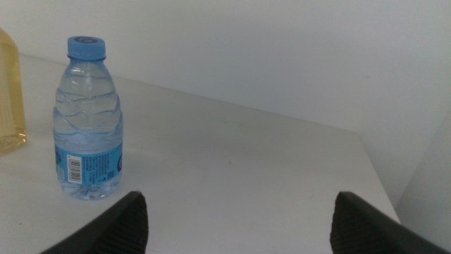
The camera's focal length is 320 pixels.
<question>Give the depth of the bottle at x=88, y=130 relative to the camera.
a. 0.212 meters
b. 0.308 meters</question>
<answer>b. 0.308 meters</answer>
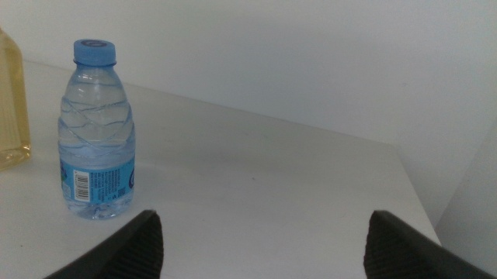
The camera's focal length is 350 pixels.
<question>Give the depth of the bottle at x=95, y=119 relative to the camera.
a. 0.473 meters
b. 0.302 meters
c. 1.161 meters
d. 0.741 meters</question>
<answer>b. 0.302 meters</answer>
